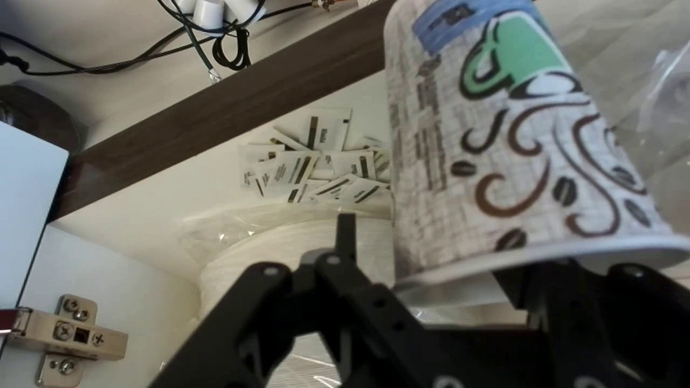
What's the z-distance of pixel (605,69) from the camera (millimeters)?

About 162 millimeters

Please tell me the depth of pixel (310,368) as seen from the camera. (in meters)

About 0.219 meters

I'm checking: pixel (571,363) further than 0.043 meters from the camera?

Yes

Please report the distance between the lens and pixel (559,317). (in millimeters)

About 90 millimeters

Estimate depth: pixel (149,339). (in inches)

About 11.7 inches

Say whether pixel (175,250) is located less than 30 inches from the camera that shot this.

Yes

